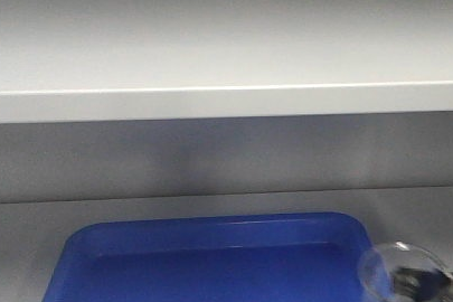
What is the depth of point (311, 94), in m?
0.325
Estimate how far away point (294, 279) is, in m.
0.590
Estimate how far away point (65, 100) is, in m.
0.313
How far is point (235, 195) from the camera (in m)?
0.759
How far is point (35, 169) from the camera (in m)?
0.730
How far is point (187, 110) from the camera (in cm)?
32.2
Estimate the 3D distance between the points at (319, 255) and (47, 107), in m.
0.390
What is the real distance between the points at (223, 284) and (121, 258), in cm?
12.5
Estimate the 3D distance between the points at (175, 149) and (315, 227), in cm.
22.3
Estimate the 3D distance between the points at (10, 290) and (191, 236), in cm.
19.7
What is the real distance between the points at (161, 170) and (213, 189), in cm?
7.5
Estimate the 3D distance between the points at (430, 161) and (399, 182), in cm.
5.1
